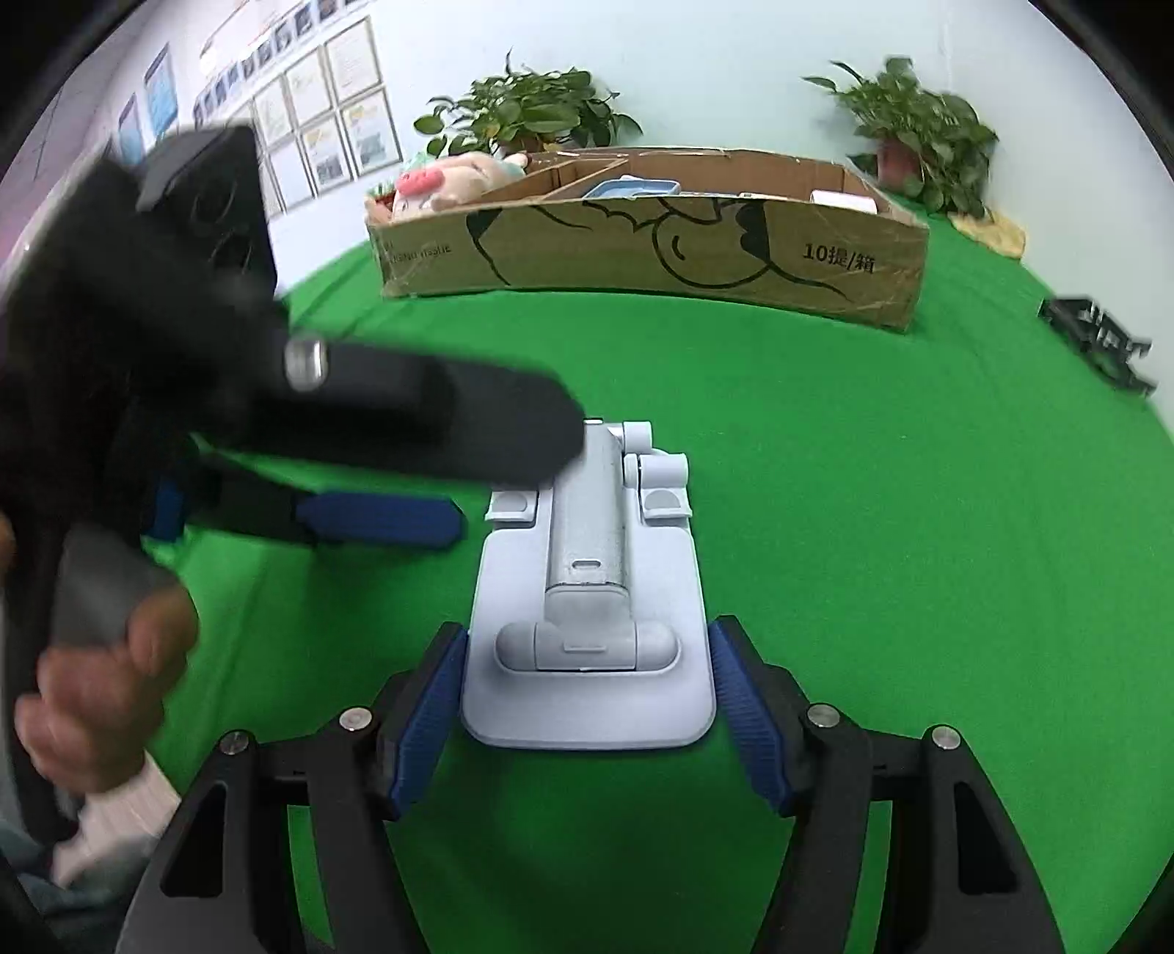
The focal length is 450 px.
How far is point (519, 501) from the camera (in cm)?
14.5
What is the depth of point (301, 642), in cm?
14.4
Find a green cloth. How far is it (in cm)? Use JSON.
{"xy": [935, 518], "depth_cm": 14.3}
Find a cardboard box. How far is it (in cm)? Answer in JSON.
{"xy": [768, 246], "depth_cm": 23.1}
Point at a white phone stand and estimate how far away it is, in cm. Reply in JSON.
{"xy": [588, 643], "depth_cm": 11.1}
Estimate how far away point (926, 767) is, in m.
0.054
